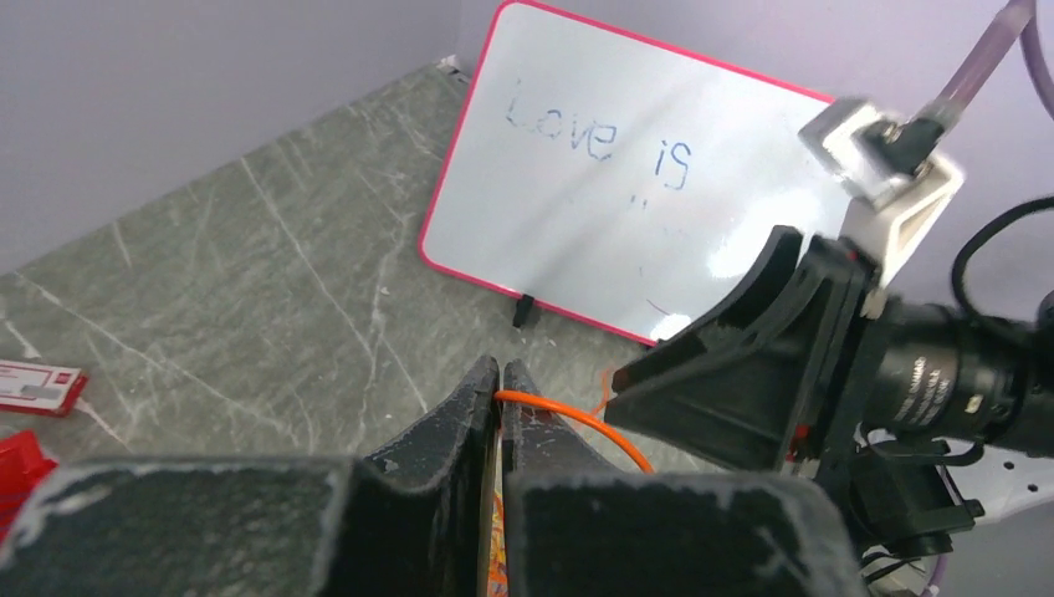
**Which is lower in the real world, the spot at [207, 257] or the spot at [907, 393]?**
The spot at [207, 257]

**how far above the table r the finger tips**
0.361 m

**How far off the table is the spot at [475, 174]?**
0.088 m

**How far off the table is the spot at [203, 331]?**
0.000 m

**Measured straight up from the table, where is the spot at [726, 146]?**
0.177 m

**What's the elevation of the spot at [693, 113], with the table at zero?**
0.188 m

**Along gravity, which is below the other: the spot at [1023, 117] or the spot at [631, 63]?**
The spot at [631, 63]

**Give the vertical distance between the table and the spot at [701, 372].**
0.303 m

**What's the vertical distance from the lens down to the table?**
0.493 m

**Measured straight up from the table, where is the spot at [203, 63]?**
0.123 m

